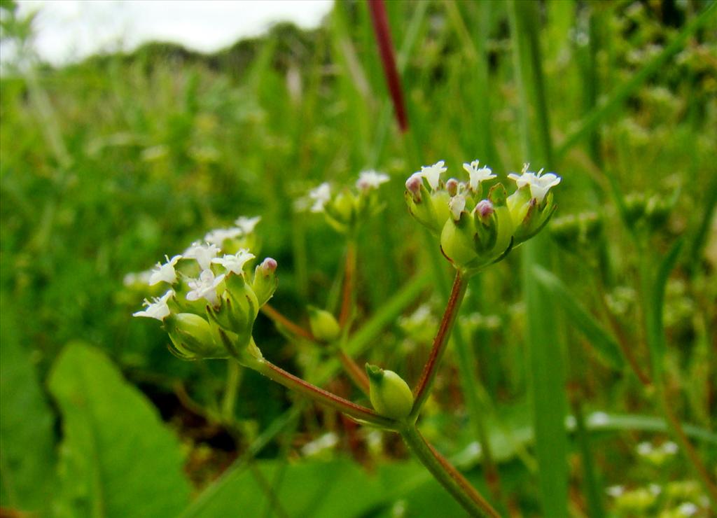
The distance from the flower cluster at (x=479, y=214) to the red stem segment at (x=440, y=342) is 0.009 meters.
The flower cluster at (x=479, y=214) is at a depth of 0.068 meters.
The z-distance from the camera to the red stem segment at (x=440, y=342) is 0.065 meters.
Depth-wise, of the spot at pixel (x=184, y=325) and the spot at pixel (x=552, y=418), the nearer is the spot at pixel (x=184, y=325).
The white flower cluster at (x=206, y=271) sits 0.072 meters from the camera.
